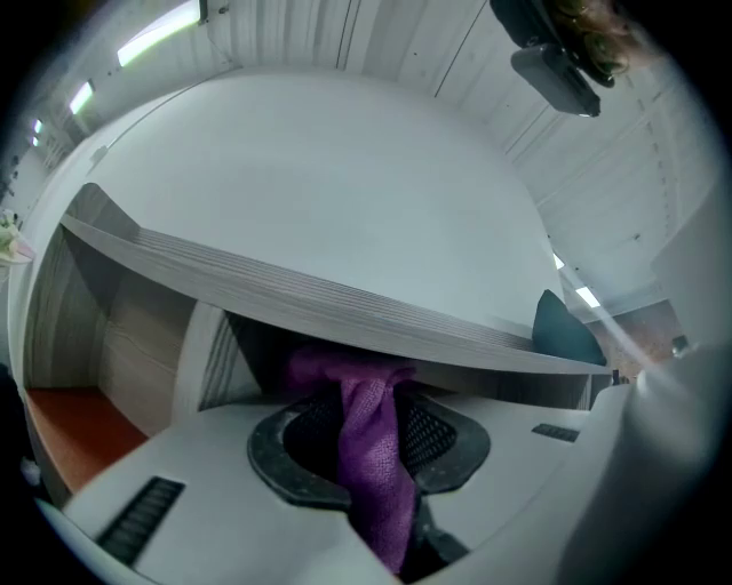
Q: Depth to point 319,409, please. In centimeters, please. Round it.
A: 7 centimeters
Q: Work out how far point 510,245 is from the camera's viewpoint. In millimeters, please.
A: 325 millimeters
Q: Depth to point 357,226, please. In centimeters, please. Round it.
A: 23 centimeters
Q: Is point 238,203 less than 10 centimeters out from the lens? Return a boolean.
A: False
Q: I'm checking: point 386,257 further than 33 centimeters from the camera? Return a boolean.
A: False
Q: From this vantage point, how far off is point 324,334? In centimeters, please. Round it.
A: 5 centimeters
